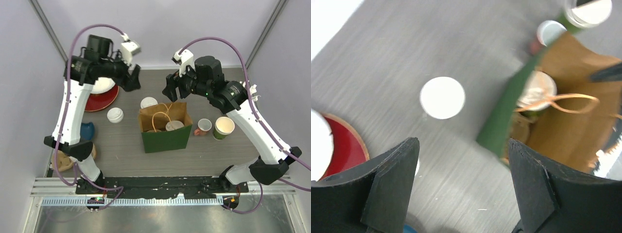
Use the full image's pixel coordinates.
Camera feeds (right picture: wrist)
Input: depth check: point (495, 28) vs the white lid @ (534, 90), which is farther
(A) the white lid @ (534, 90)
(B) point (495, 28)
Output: B
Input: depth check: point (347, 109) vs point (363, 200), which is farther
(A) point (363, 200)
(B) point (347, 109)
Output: B
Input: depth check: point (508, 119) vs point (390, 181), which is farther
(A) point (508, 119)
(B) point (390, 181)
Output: A
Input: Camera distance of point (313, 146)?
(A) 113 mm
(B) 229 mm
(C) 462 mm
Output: C
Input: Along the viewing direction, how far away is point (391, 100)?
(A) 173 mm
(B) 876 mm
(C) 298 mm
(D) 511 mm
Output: D
